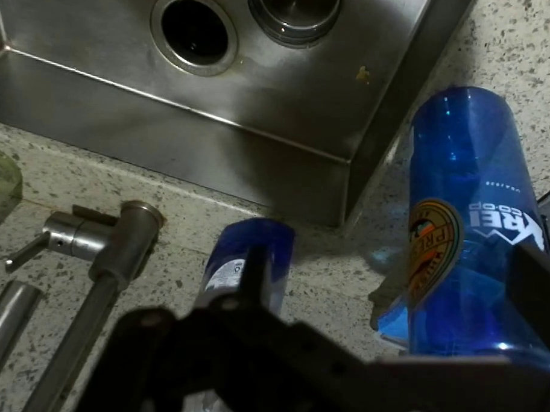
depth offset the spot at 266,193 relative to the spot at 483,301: 362 mm
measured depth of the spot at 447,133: 341 mm
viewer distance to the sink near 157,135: 618 mm
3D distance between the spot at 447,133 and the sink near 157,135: 407 mm
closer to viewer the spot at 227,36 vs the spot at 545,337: The spot at 545,337
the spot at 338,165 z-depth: 665 mm
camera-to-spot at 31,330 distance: 534 mm
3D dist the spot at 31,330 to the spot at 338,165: 451 mm
